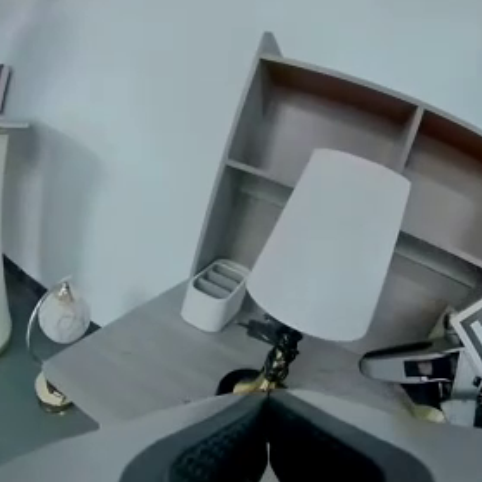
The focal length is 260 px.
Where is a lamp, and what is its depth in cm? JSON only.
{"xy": [318, 275], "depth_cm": 24.4}
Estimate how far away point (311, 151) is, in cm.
55.3
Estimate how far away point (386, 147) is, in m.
0.504
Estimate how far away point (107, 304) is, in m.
0.848
